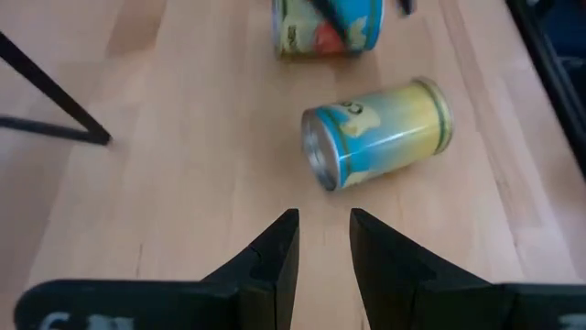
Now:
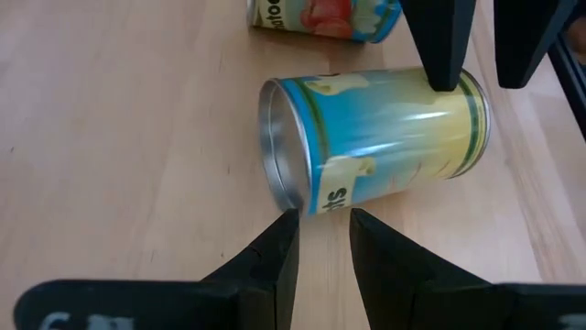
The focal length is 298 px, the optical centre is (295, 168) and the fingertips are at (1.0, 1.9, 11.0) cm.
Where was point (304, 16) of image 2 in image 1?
[313, 46]
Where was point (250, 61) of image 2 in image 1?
[281, 81]
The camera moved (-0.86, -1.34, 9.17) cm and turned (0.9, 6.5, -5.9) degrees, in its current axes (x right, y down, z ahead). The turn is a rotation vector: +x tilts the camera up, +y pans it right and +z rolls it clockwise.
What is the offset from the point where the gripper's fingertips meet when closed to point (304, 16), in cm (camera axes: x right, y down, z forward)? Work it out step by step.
Match in image 1: (313, 46)
Lens distortion: small
With the camera's turn undone = (313, 46) rotated by (-0.9, -6.5, 5.9) degrees = (291, 52)
Parallax in y = 52 - 16 = 36 px
Pixels from centre = 52 - 168 = -116 px
Depth = (focal length × move down - pixels from centre × move ahead) / parallax = (298 × (-1.34) - (-116) × 9.17) / 36 = (-399.32 - (-1063.72)) / 36 = 664.4 / 36 = 18.5 cm
Right of the camera = (x - centre x) × depth / focal length = (304 - 295) × 18.5 / 298 = 0.6 cm
Down from the camera = (y - centre y) × depth / focal length = (16 - 168) × 18.5 / 298 = -9.4 cm
From the fingertips = (right, down, depth) - fingertips = (0.6, -9.4, 18.5) - (1.0, 1.9, 11.0) = (-0.4, -11.3, 7.5) cm
Is that point where the fingertips would close? no
